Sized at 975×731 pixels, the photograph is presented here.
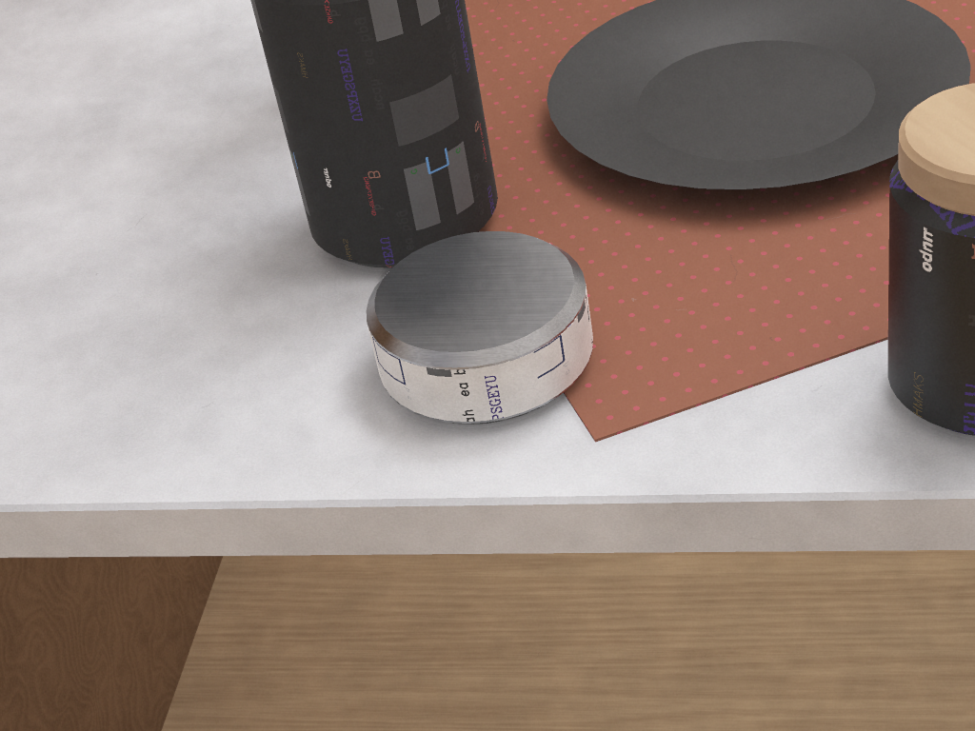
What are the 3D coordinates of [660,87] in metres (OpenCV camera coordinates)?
(0.083, -0.134, 0.775)

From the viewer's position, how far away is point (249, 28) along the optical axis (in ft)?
2.964

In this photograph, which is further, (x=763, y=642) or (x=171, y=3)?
(x=763, y=642)

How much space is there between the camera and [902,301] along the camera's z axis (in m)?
0.547

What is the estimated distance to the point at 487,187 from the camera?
2.287 ft

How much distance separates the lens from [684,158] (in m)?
0.715

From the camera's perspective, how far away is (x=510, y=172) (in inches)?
29.20

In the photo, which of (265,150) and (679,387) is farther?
(265,150)

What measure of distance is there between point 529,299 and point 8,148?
362 mm

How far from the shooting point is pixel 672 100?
0.763 meters

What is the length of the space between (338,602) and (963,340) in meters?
1.168

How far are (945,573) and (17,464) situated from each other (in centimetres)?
111.8

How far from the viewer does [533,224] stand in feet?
2.316

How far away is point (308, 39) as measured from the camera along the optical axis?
625 millimetres

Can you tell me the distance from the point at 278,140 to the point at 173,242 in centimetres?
9.1

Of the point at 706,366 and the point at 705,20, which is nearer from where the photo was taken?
the point at 706,366

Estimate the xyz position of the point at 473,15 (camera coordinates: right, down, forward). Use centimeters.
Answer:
(-0.7, -18.9, 87.2)
